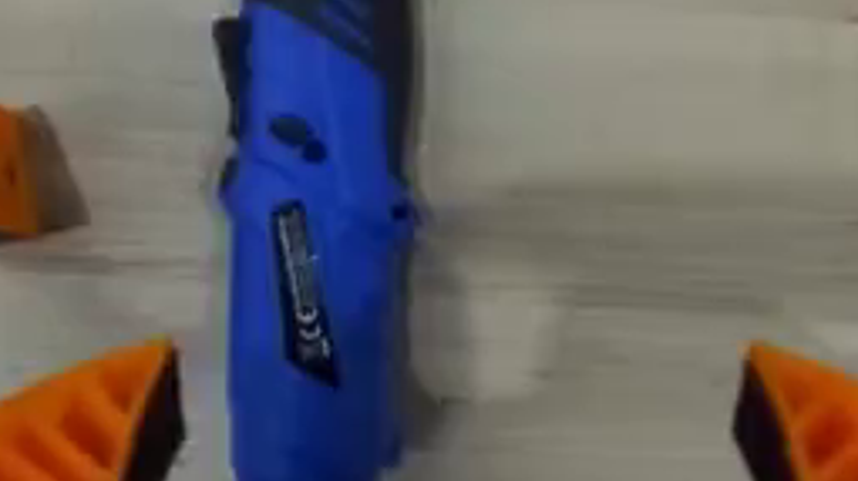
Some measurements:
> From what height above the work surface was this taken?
About 37.7 cm
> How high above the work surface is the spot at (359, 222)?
About 3.7 cm
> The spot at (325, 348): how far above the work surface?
About 4.3 cm
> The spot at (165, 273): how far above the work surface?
About 0.0 cm
